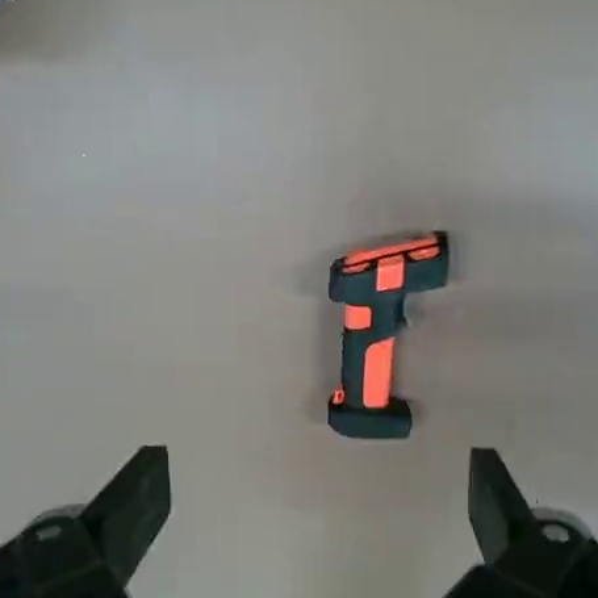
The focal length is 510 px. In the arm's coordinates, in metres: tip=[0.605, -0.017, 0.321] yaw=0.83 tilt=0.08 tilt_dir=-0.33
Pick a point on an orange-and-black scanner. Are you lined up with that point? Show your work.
Orange-and-black scanner: pixel (375, 279)
Spot straight below the gripper: (334, 285)
Offset right in the picture ≈ 0.034 m
Offset up in the picture ≈ 0.008 m
Picture right, in the arm's axes = (cos(yaw), sin(yaw)) = (cos(0.83), sin(0.83)) = (0.675, 0.738)
Picture up, in the arm's axes = (-sin(yaw), cos(yaw)) = (-0.738, 0.675)
Move = offset right × picture right + offset up × picture up = 0.034 × (0.675, 0.738) + 0.008 × (-0.738, 0.675) = (0.017, 0.030) m
New position = tip + move = (0.605, -0.017) + (0.017, 0.030) = (0.622, 0.013) m
Length of the move = √(0.017² + 0.030²) = 0.034 m
Lined up (within 0.02 m)? 0.034 ≥ 0.02, so no
